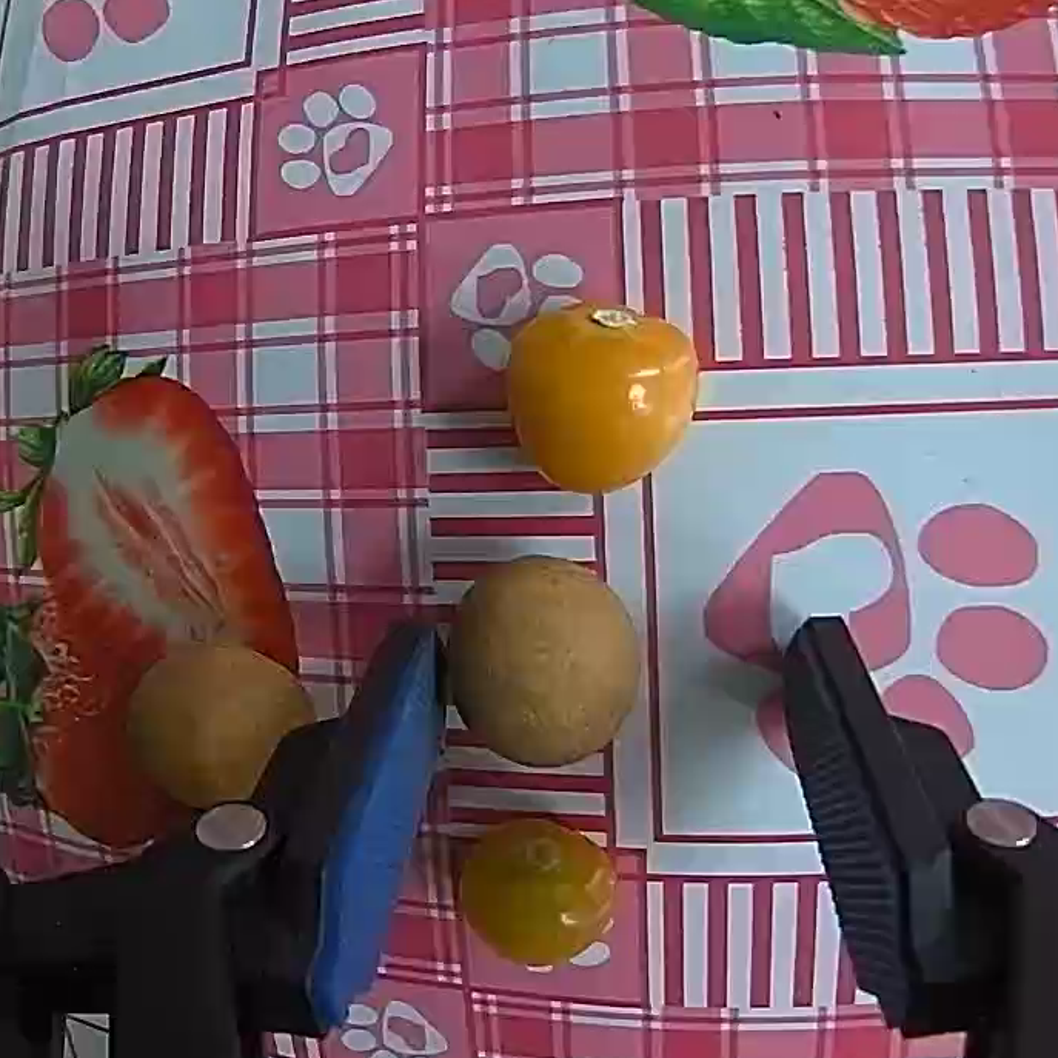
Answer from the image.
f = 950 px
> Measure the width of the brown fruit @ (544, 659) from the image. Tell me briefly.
The brown fruit @ (544, 659) is approximately 2.4 centimetres in width.
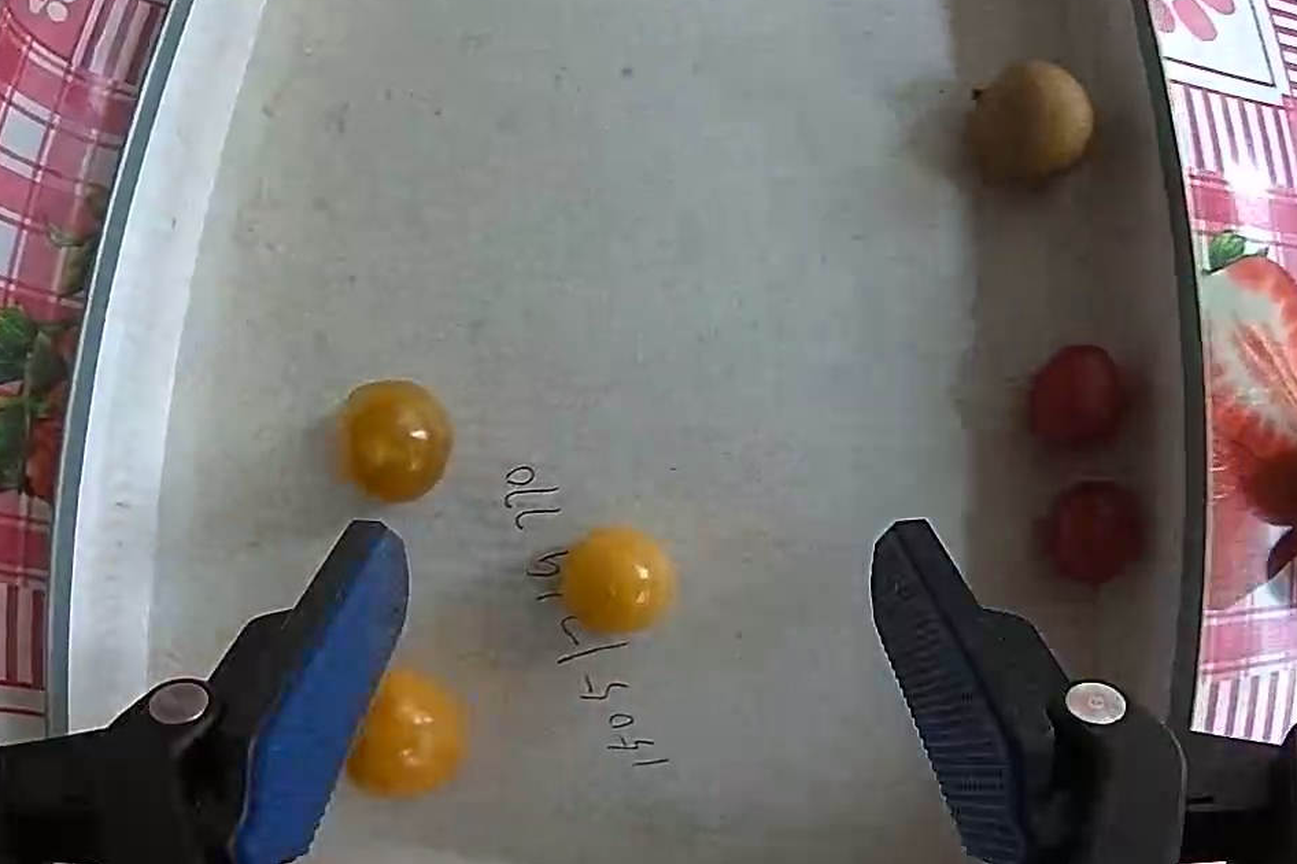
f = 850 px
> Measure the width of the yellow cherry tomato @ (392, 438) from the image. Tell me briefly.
The yellow cherry tomato @ (392, 438) is approximately 2.1 centimetres in width.
